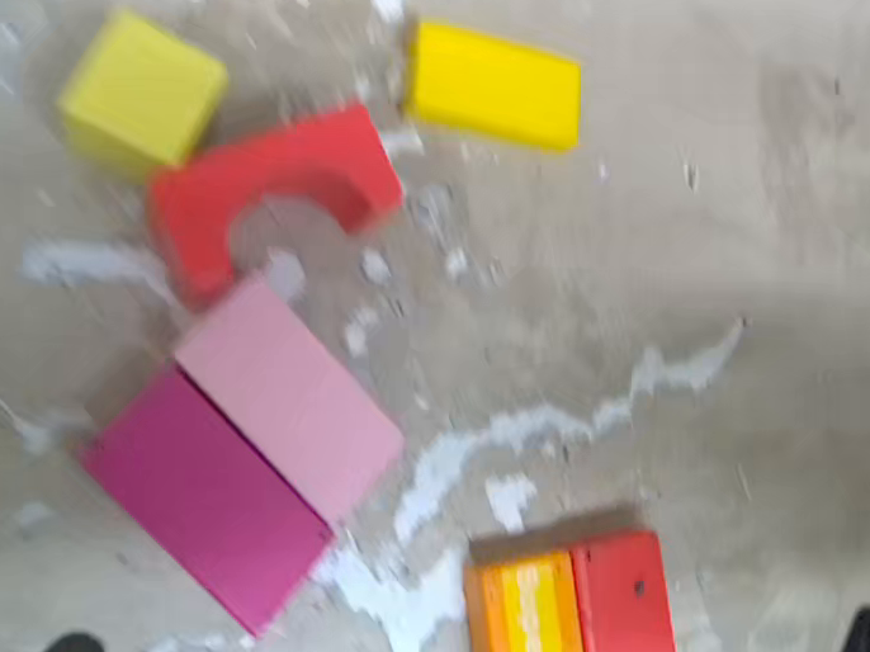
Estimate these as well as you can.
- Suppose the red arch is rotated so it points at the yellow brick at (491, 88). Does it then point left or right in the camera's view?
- Right
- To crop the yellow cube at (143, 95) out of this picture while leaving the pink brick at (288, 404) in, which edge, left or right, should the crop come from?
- Left
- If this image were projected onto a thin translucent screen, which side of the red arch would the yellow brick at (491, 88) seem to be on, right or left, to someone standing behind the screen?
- Left
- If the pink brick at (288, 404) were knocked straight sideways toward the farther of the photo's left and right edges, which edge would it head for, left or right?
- Right
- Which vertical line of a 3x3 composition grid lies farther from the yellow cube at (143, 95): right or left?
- Right
